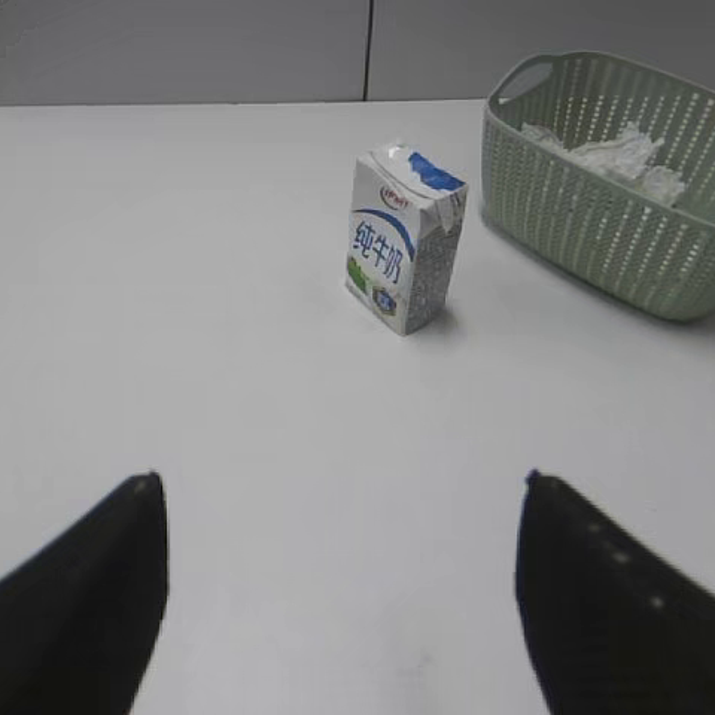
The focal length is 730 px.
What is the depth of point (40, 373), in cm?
45.8
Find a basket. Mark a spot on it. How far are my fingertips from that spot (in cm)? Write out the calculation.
Where the fingertips would meet: at (342, 534), depth ≈ 12.0 cm
Basket: at (677, 261), depth ≈ 45.8 cm
Forward = object depth - fingertip depth = 45.8 - 12.0 = 33.8 cm
Right of the fingertips ≈ 21.4 cm
Down from the fingertips ≈ -7.9 cm
Distance = √(forward² + right² + down²) = √(33.8² + 21.4² + (-7.9)²) = 40.8 cm
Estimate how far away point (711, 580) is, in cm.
37.8
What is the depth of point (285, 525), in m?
0.390
